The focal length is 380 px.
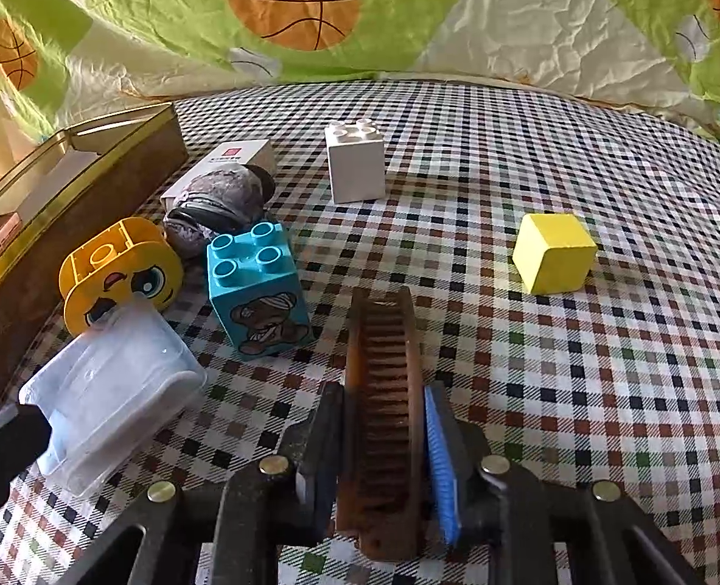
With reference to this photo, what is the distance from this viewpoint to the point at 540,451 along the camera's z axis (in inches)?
4.25

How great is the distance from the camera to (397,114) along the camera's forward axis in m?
0.32

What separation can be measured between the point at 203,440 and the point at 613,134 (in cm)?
40.9

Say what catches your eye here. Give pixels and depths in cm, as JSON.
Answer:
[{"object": "yellow cube", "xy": [555, 252], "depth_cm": 13.9}, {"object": "grey pouch", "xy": [223, 199], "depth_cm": 14.6}, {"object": "checked tablecloth", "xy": [649, 364], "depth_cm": 12.5}, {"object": "white block", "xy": [353, 163], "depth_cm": 19.8}, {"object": "blue block", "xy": [257, 292], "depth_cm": 12.2}, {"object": "yellow block", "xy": [123, 274], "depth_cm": 13.5}]

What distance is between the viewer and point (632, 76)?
0.980 ft

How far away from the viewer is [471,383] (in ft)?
0.43

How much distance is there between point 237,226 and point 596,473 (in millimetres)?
166

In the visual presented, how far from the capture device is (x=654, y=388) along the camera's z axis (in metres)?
0.12

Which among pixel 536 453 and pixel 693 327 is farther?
pixel 693 327

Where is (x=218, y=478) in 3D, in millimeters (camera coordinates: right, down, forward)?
(-49, 63, 110)

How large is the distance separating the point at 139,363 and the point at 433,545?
0.12 meters

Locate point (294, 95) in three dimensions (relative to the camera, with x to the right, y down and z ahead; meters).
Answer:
(-0.076, -0.222, 0.376)

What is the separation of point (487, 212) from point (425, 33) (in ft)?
0.87

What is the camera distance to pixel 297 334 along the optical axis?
0.465ft

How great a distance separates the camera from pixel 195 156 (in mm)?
290

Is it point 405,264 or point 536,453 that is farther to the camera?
point 405,264

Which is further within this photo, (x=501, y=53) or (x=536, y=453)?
(x=501, y=53)

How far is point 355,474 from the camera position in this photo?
0.332ft
